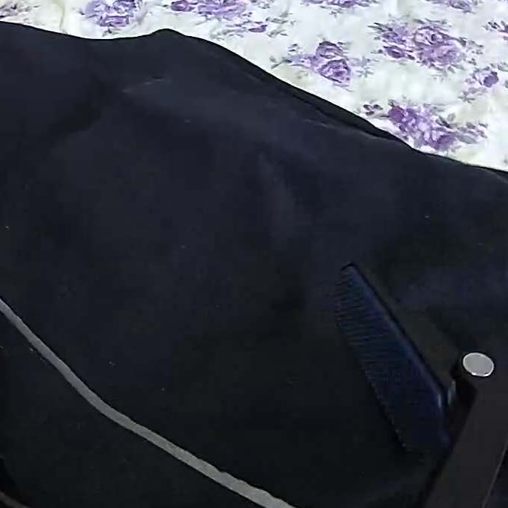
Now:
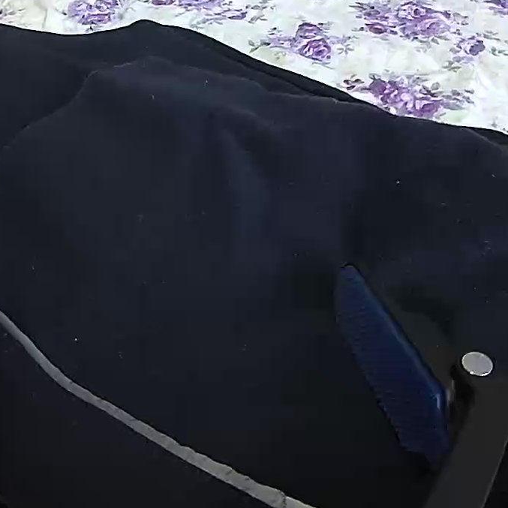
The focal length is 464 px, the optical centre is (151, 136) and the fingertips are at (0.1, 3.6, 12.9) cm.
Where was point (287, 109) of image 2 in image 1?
[323, 142]
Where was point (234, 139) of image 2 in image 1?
[274, 171]
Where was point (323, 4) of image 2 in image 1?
[342, 22]
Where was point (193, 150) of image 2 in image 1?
[231, 179]
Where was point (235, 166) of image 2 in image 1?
[274, 198]
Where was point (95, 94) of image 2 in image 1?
[127, 113]
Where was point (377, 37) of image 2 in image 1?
[395, 61]
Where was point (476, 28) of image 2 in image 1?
[490, 59]
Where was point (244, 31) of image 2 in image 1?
[265, 45]
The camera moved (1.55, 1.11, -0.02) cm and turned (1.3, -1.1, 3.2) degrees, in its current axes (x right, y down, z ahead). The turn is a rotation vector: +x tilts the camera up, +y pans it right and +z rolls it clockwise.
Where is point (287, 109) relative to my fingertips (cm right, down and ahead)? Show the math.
Match in image 1: (323, 142)
Lens distortion: small
Without the rotation = (323, 142) rotated by (-1.3, 1.1, -3.2) degrees = (334, 143)
Parallax in x = 334 − 287 = 47 px
Pixels from centre = 334 − 151 = 183 px
Depth = (focal length × move right − pixels from centre × move ahead) ÷ parallax = (464 × 1.55 − 183 × (-0.02)) ÷ 47 = (719.2 − (-3.66)) ÷ 47 = 722.86 ÷ 47 = 15.4 cm
Right of the camera ≈ 4.7 cm
Down from the camera ≈ -0.9 cm
Offset = (right, down, depth) − fingertips = (4.7, -0.9, 15.4) − (0.1, 3.6, 12.9) = (4.6, -4.5, 2.5) cm
Between the fingers? no
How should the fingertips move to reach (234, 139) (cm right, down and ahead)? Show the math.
Match in image 1: (274, 171)
Lens distortion: small
Without the rotation = (274, 171) rotated by (-1.3, 1.1, -3.2) degrees = (286, 175)
Parallax in x = 286 − 234 = 52 px
Pixels from centre = 286 − 151 = 135 px
Depth = (focal length × move right − pixels from centre × move ahead) ÷ parallax = (464 × 1.55 − 135 × (-0.02)) ÷ 52 = (719.2 − (-2.7)) ÷ 52 = 721.9 ÷ 52 = 13.9 cm
Right of the camera = (x − centre x) × depth ÷ focal length = (234 − 151) × 13.9 ÷ 464 = 2.5 cm
Down from the camera = (y − centre y) × depth ÷ focal length = (139 − 136) × 13.9 ÷ 464 = 0.1 cm
Offset = (right, down, depth) − fingertips = (2.5, 0.1, 13.9) − (0.1, 3.6, 12.9) = (2.4, -3.5, 1.0) cm
Between the fingers? no
